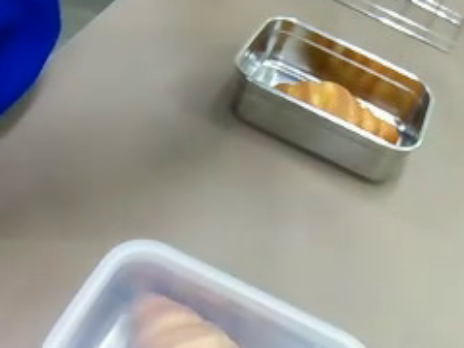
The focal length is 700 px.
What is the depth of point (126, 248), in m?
0.462
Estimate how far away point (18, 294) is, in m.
0.477
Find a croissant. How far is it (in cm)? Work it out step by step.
Position in the image: (327, 97)
Endpoints: (300, 83), (397, 130)
Span in the image = √((397 − 300)² + (130 − 83)²) = 108 px
True span ≈ 10.7 cm
Distance from the camera = focal length × true span ÷ span in the image = 700 × 10.7 ÷ 108 = 69.4 cm
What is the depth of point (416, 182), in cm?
66.6
